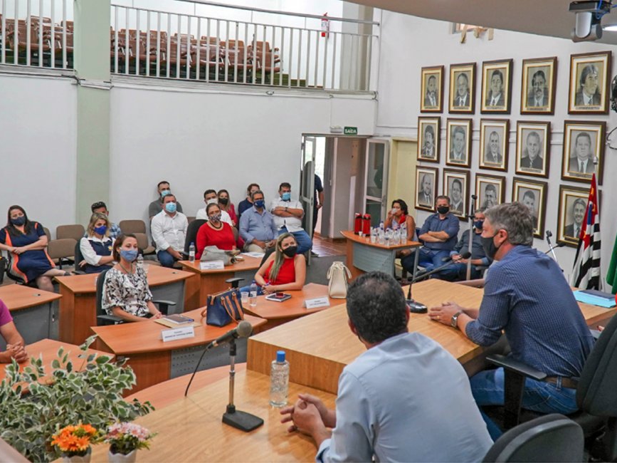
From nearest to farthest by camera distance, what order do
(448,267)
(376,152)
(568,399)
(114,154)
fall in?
(568,399) → (448,267) → (114,154) → (376,152)

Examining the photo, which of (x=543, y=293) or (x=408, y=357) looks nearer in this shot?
(x=408, y=357)

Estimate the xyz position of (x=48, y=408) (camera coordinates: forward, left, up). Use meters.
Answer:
(2.19, 0.87, -0.59)

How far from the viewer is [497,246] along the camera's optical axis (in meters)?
3.27

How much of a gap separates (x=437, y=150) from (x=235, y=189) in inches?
131

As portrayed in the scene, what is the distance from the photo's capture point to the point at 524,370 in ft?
9.68

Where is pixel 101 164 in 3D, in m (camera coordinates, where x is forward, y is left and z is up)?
(9.48, 3.00, 0.97)

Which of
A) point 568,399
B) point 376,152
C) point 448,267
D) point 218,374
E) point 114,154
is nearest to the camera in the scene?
point 568,399

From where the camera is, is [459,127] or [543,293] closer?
[543,293]

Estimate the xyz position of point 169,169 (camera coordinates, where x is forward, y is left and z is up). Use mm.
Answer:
(10250, 2183, 963)

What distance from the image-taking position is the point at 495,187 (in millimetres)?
9175

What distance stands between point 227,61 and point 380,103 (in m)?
2.88

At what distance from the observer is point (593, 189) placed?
293 inches

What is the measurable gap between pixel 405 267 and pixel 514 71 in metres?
3.01

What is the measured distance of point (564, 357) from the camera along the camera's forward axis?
3.03m

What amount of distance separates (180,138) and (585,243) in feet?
20.0

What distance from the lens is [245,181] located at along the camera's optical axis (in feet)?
35.8

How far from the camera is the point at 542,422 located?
176 centimetres

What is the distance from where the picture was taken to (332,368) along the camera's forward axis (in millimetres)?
2811

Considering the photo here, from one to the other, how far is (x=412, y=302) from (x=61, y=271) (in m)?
5.28

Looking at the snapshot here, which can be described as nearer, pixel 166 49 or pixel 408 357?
pixel 408 357

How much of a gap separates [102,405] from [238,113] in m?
8.77

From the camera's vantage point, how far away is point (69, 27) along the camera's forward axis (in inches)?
411
